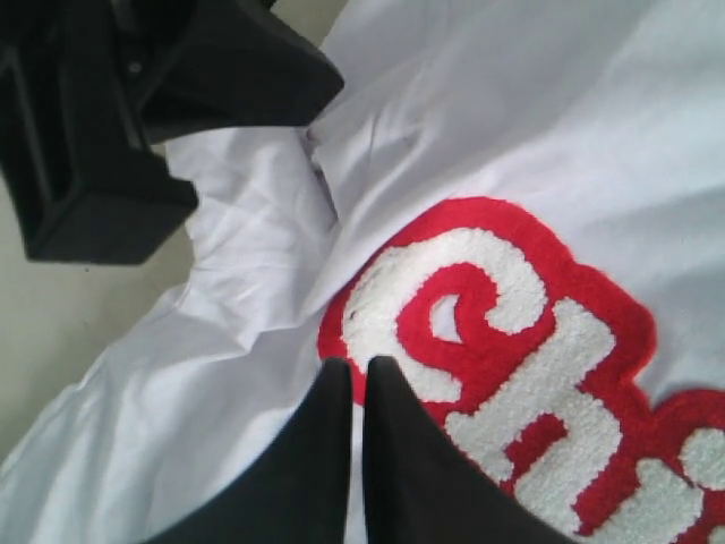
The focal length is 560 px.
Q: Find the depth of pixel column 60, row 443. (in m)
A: That's 0.256 metres.
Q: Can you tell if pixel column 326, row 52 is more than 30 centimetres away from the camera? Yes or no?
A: No.
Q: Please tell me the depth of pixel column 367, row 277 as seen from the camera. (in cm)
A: 18.5 centimetres or so.
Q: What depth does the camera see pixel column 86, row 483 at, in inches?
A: About 9.8 inches.
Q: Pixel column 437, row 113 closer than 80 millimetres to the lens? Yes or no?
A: No.
